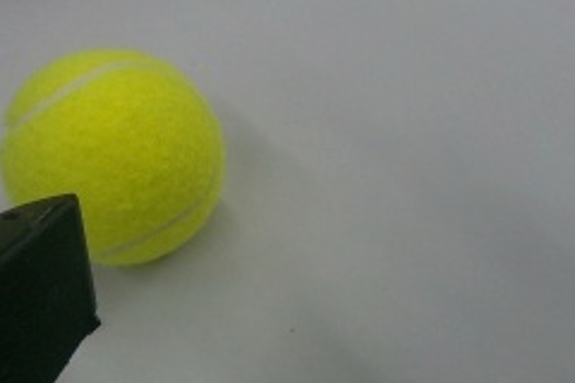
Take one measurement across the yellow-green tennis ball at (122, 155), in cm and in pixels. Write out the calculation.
True span ≈ 6.5 cm
Edge pixels: (25, 82), (207, 219)
Span in the image = √((207 − 25)² + (219 − 82)²) = 228 px
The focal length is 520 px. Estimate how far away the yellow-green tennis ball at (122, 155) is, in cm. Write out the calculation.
Distance from the camera = focal length × true span ÷ span in the image = 520 × 6.5 ÷ 228 = 14.8 cm
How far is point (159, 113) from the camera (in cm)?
14.6
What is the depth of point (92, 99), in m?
0.140
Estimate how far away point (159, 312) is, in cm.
17.6
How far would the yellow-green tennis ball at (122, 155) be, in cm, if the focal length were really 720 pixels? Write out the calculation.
Distance from the camera = focal length × true span ÷ span in the image = 720 × 6.5 ÷ 228 = 20.5 cm
